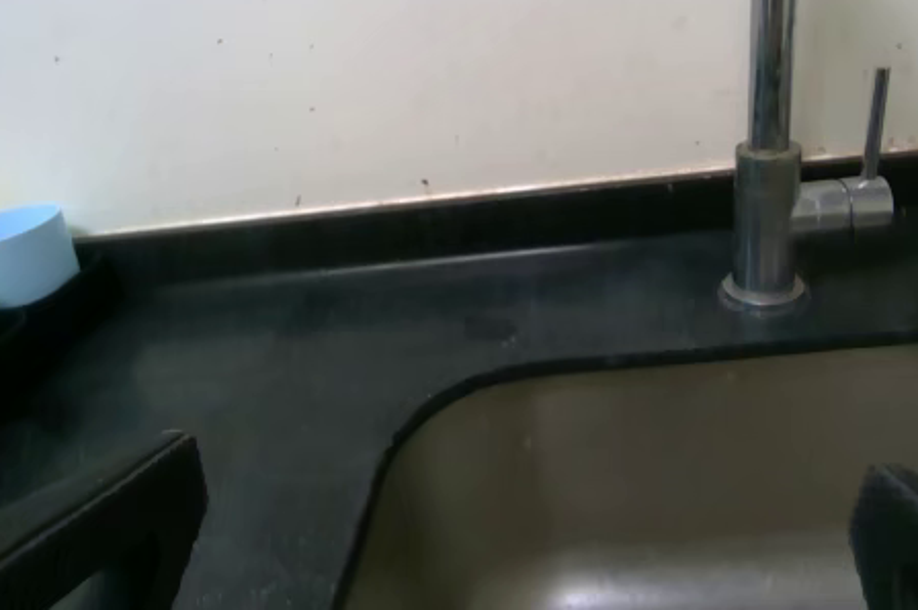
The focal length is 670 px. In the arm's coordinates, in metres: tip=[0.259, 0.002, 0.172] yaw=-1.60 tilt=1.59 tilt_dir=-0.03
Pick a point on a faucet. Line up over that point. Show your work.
Faucet: pixel (767, 99)
Going straight down, the gripper lands: below the picture
Gap right in the picture: about 0.118 m
Gap up in the picture: about 0.291 m
Picture right, in the arm's axes = (cos(yaw), sin(yaw)) = (cos(-1.60), sin(-1.60)) = (-0.029, -1.000)
Picture up, in the arm's axes = (-sin(yaw), cos(yaw)) = (1.000, -0.029)
Move = gap right * picture right + gap up * picture up = 0.118 * (-0.029, -1.000) + 0.291 * (1.000, -0.029) = (0.288, -0.126) m
Target = tip + move = (0.259, 0.002) + (0.288, -0.126) = (0.547, -0.124) m
Distance to move = sqrt(0.288^2 + (-0.126)^2) = 0.314 m
Already lined up (within 0.02 m)? 0.314 >= 0.02, so no
